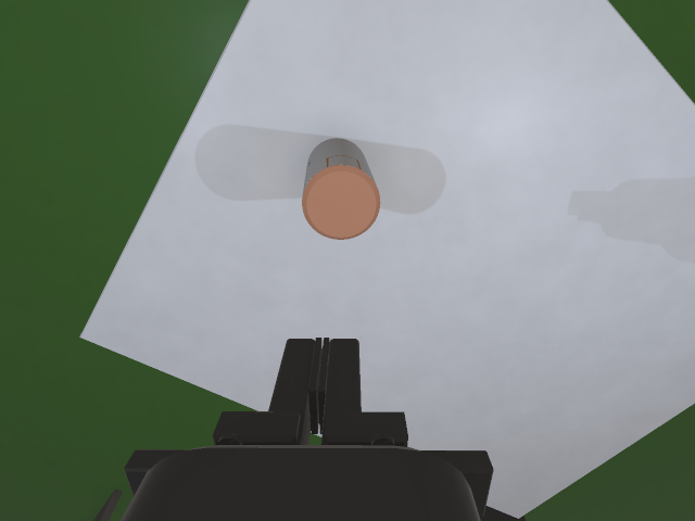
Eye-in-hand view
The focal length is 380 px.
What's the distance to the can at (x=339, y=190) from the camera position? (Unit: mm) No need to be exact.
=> about 309 millimetres
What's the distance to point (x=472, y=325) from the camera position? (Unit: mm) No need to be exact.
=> about 540 millimetres
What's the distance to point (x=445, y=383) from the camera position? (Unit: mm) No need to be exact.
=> about 592 millimetres
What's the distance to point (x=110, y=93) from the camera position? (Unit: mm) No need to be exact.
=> about 1040 millimetres
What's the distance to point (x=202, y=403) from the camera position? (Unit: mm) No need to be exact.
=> about 1617 millimetres
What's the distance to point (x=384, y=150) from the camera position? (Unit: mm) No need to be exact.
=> about 416 millimetres
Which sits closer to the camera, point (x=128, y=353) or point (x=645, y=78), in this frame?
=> point (x=645, y=78)
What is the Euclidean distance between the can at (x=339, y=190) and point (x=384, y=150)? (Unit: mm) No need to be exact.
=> about 134 millimetres
